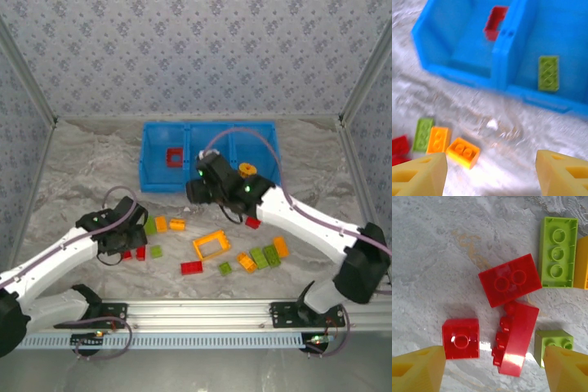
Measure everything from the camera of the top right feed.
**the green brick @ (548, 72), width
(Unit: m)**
About 0.033 m across.

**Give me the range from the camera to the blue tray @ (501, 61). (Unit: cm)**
About 21.8 cm.

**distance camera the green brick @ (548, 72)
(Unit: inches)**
Looks like 11.0 in.

